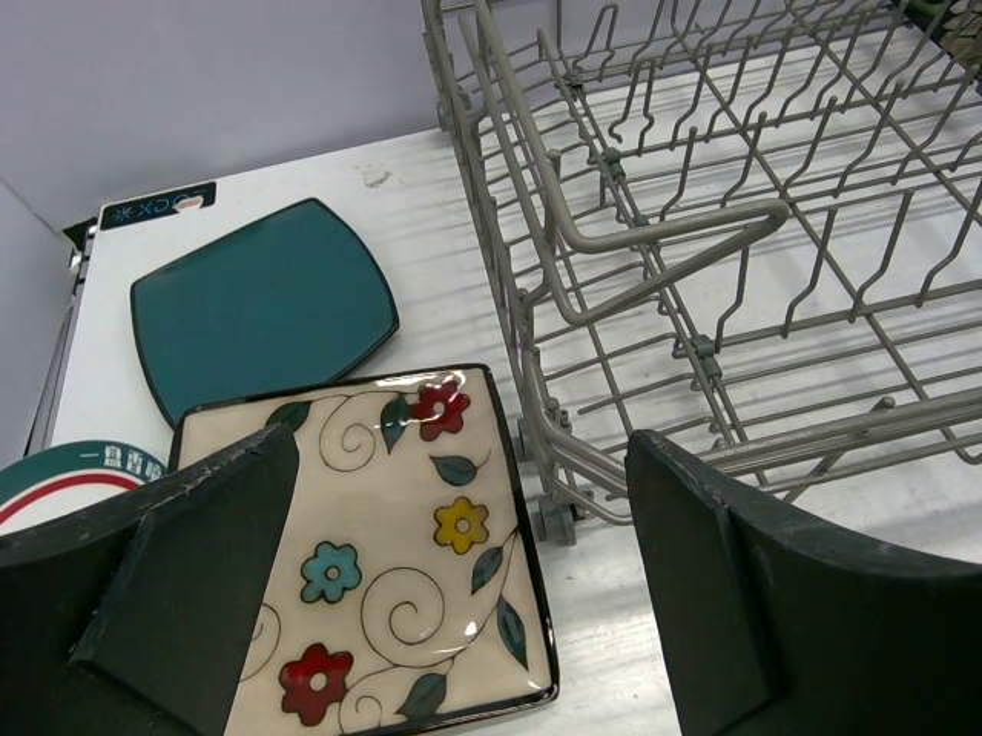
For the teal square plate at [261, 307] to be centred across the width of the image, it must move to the right.
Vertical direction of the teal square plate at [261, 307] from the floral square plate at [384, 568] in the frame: up
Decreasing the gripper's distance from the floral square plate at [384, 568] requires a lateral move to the left.
